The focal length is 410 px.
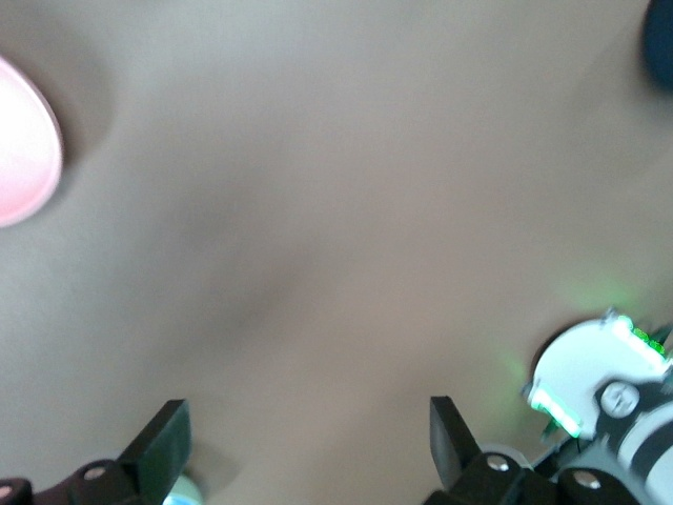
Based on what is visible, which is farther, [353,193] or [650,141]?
[650,141]

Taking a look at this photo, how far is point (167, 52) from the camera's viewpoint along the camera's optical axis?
1.079ft

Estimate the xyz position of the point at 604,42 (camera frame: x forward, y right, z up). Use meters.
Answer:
(0.411, 0.270, 0.216)

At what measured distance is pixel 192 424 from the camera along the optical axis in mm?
505

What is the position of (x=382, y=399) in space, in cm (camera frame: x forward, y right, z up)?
(56.6, 6.0, -20.2)

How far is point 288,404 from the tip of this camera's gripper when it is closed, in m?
0.393

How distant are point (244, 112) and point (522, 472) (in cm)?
34.4

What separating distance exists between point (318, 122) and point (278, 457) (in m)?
0.453

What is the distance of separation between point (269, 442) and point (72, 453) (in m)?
0.236

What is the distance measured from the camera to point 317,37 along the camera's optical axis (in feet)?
1.145

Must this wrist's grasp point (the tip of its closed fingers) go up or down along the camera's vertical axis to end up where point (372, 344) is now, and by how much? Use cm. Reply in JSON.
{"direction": "down", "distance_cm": 5.5}

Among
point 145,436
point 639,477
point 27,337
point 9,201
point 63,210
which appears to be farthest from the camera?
point 639,477

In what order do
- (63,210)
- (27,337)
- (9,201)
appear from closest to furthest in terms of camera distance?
(9,201)
(63,210)
(27,337)

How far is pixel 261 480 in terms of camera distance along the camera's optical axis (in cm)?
57.9

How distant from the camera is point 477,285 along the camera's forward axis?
514 millimetres

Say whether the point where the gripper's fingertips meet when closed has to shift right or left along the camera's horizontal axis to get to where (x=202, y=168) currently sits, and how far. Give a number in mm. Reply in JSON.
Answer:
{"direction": "left", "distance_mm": 115}

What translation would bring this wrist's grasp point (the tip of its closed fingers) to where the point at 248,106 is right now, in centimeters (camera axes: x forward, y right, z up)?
(19.7, -7.0, 19.1)

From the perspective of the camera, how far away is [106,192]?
1.196 ft

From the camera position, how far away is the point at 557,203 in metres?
0.487

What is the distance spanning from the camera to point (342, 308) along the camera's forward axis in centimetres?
48.1

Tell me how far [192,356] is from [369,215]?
10.05 inches

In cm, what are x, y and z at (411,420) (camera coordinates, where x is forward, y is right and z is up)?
(59.9, 10.7, -24.5)

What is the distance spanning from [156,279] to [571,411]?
0.556 m

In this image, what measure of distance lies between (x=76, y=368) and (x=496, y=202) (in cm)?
50.0

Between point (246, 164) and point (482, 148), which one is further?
point (482, 148)

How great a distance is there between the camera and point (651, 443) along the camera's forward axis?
46.4 cm

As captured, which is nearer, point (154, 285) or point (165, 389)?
point (154, 285)
